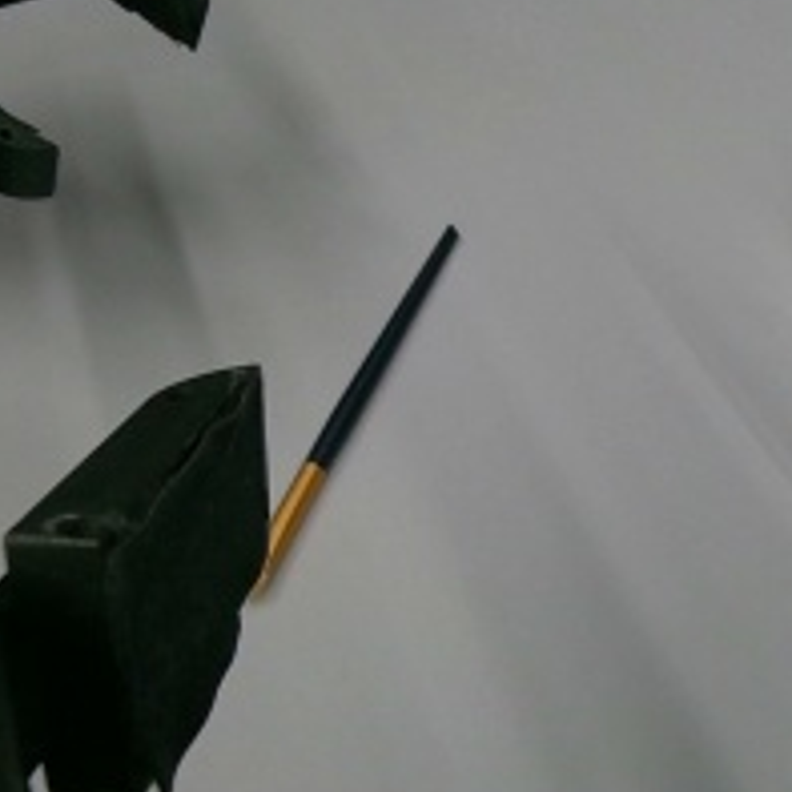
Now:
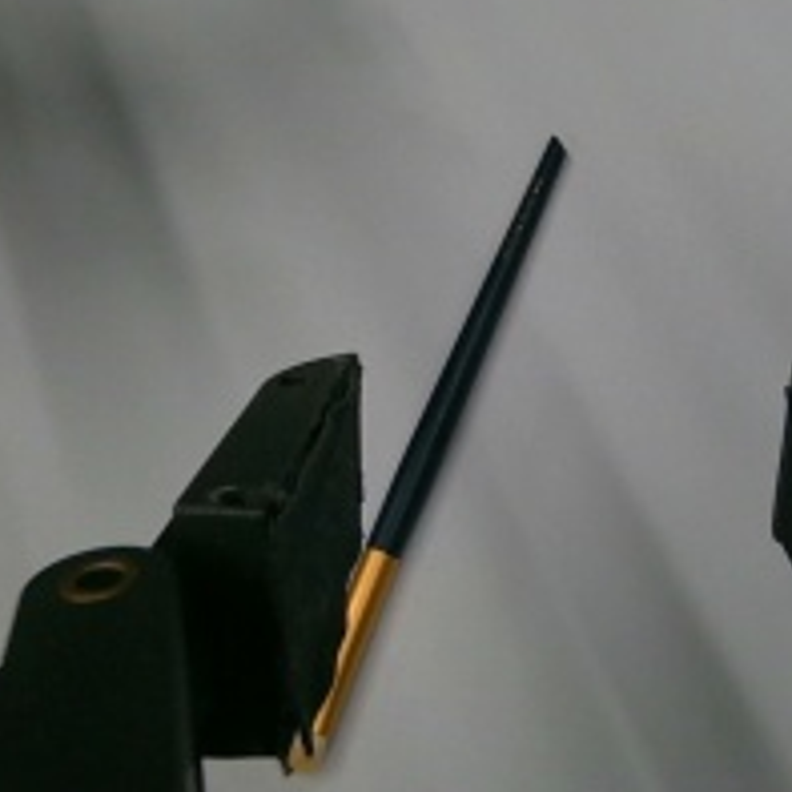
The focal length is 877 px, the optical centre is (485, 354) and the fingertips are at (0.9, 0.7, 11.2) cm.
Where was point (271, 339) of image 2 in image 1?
[251, 345]
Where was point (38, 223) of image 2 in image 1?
[97, 274]
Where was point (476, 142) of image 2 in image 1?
[398, 227]
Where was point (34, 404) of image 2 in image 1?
[84, 384]
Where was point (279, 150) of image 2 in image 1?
[266, 232]
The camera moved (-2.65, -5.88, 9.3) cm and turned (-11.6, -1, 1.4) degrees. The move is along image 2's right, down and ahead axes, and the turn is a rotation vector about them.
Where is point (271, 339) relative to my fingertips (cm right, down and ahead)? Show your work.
In image 1: (251, 345)
Lens distortion: small
With the camera's turn undone = (251, 345) rotated by (11.6, 1, -1.4) degrees = (260, 171)
Disparity in y = 171 - 339 = -168 px
Pixels from centre = 171 - 354 = -183 px
Depth = (focal length * move down - pixels from centre * move ahead) / disparity = (877 * (-5.88) - (-183) * 9.3) / (-168) = (-5156.76 - (-1701.9)) / (-168) = -3454.86 / (-168) = 20.6 cm
Right of the camera = (x - centre x) * depth / focal length = (271 - 485) * 20.6 / 877 = -5.0 cm
Down from the camera = (y - centre y) * depth / focal length = (339 - 354) * 20.6 / 877 = -0.4 cm
Offset = (right, down, depth) - fingertips = (-5.0, -0.4, 20.6) - (0.9, 0.7, 11.2) = (-5.9, -1.1, 9.4) cm
Between the fingers? no
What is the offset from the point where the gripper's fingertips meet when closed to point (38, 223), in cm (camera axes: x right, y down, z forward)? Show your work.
In image 1: (97, 274)
Lens distortion: small
With the camera's turn undone = (97, 274) rotated by (11.6, 1, -1.4) degrees = (96, 100)
Disparity in y = 100 - 223 = -123 px
Pixels from centre = 100 - 354 = -254 px
Depth = (focal length * move down - pixels from centre * move ahead) / disparity = (877 * (-5.88) - (-254) * 9.3) / (-123) = (-5156.76 - (-2362.2)) / (-123) = -2794.56 / (-123) = 22.7 cm
Right of the camera = (x - centre x) * depth / focal length = (38 - 485) * 22.7 / 877 = -11.6 cm
Down from the camera = (y - centre y) * depth / focal length = (223 - 354) * 22.7 / 877 = -3.4 cm
Offset = (right, down, depth) - fingertips = (-11.6, -3.4, 22.7) - (0.9, 0.7, 11.2) = (-12.5, -4.1, 11.5) cm
Between the fingers? no
